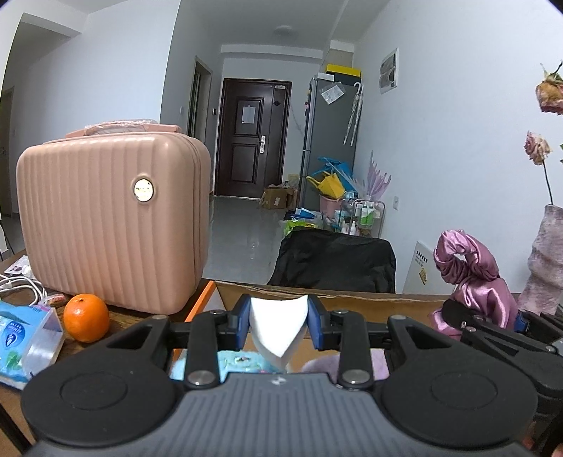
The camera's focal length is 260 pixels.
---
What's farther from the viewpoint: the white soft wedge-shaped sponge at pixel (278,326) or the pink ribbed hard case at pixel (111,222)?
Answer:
pink ribbed hard case
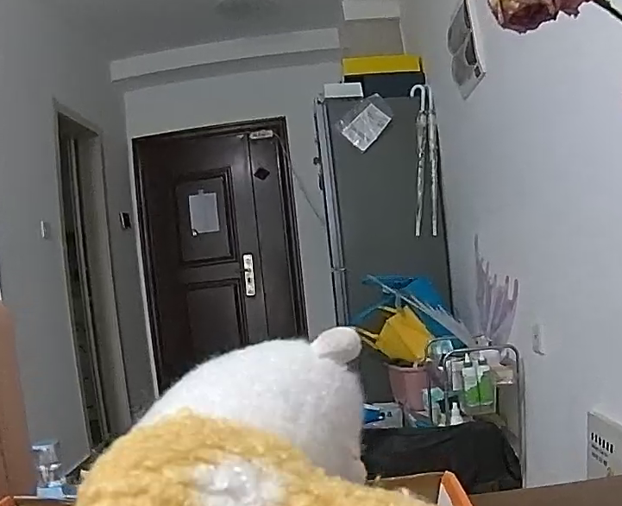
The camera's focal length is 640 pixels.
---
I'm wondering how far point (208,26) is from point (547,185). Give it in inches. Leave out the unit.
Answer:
127.2
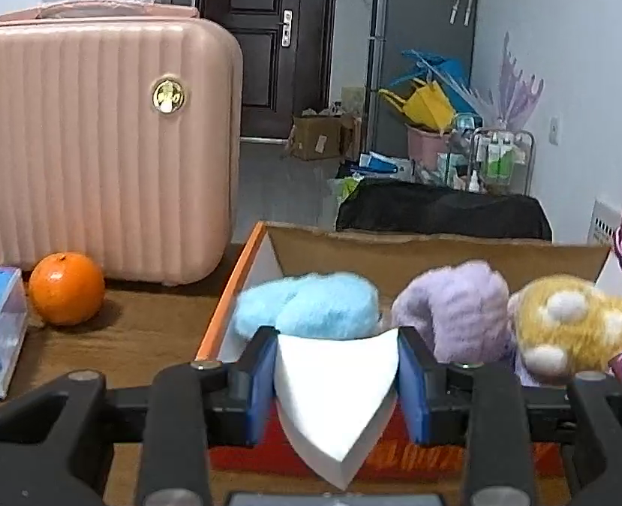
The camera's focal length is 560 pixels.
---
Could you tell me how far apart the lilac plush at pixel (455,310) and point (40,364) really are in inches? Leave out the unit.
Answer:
11.6
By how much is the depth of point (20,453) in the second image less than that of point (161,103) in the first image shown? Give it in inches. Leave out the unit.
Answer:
64.5
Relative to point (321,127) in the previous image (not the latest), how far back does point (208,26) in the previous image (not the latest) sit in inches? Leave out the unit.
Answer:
46.0
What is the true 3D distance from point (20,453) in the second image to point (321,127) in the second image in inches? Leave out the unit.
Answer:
105.8
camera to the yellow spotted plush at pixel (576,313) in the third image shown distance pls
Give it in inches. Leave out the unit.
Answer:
11.7
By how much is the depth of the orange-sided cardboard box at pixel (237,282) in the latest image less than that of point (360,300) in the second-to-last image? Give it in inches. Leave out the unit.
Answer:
103.5
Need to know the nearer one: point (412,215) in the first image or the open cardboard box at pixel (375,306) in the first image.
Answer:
open cardboard box at pixel (375,306) in the first image
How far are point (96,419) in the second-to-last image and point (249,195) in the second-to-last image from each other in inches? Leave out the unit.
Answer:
80.6
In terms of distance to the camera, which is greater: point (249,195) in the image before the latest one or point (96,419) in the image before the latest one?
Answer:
point (249,195) in the image before the latest one
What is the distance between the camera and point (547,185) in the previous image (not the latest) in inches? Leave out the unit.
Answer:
64.3
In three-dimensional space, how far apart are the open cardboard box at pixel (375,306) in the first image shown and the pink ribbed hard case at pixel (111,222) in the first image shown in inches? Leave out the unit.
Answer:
13.3
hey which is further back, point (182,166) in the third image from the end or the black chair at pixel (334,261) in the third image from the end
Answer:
black chair at pixel (334,261) in the third image from the end
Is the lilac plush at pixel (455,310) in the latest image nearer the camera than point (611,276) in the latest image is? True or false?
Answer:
True.
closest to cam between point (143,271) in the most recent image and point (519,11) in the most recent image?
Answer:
point (143,271) in the most recent image
